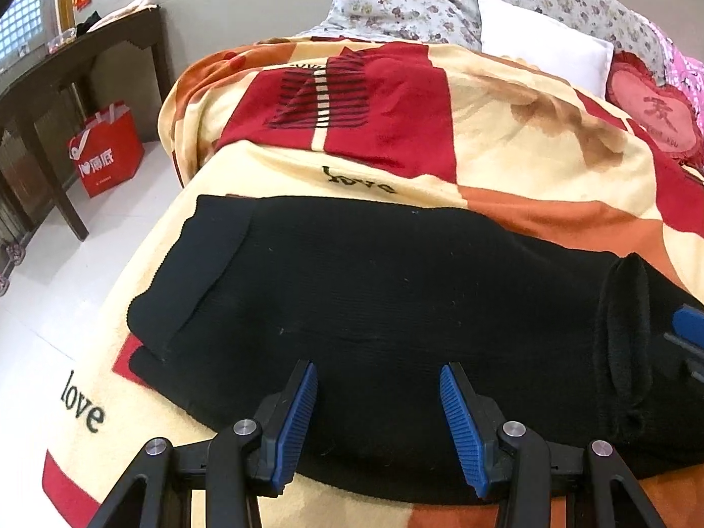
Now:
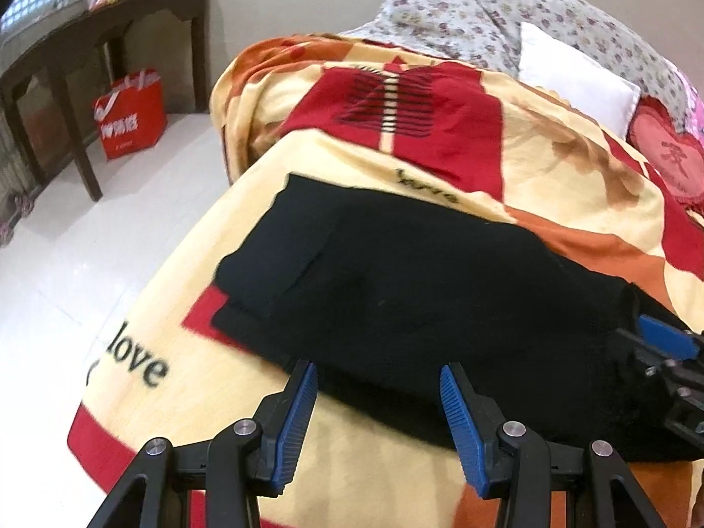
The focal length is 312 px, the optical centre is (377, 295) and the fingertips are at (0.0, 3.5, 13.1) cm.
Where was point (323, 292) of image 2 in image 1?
[219, 324]
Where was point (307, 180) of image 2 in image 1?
[217, 198]
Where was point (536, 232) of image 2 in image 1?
[491, 212]
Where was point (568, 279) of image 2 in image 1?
[541, 263]
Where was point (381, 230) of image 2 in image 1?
[286, 241]
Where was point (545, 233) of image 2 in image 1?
[506, 212]
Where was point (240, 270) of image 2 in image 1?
[145, 311]
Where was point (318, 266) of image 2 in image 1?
[215, 295]
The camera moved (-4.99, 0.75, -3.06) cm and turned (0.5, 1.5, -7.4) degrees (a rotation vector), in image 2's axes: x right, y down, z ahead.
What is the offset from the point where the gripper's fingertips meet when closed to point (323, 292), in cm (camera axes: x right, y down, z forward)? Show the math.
Match in image 1: (219, 324)
Lens distortion: too large to triangulate
Depth ~ 16.0 cm
Right of the camera = (x - centre x) * depth / focal length = (323 - 377) * 16.0 / 312 = -2.8 cm
Down from the camera = (y - centre y) * depth / focal length = (292 - 295) * 16.0 / 312 = -0.2 cm
From the fingertips = (right, down, depth) - fingertips = (-2.8, -0.2, 16.0) - (0.0, 3.5, 13.1) = (-2.8, -3.7, 2.9) cm
Between the fingers? no
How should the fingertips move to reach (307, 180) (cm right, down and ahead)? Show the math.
Match in image 1: (217, 198)
Lens distortion: too large to triangulate
Depth ~ 20.3 cm
Right of the camera ~ -4.9 cm
Down from the camera ~ -8.0 cm
From the fingertips = (right, down, depth) - fingertips = (-4.9, -8.0, 20.3) - (0.0, 3.5, 13.1) = (-4.9, -11.5, 7.2) cm
Between the fingers? no
